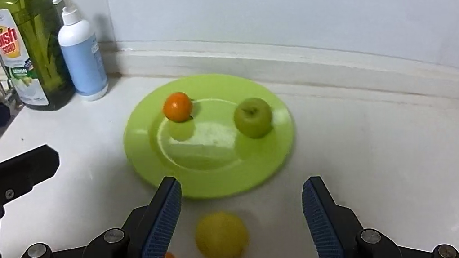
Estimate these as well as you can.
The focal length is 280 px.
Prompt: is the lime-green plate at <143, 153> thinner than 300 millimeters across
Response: yes

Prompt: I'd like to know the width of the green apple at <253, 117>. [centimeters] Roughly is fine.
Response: About 5 centimeters, judging by the image.

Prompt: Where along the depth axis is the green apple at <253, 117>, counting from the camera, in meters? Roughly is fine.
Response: It's roughly 0.33 meters from the lens.

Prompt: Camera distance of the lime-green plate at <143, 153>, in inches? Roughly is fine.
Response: Roughly 13 inches.

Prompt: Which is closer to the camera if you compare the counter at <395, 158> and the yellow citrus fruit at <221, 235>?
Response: It looks like the yellow citrus fruit is nearer.

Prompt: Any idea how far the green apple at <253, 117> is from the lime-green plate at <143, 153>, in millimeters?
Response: I get 143 millimeters.

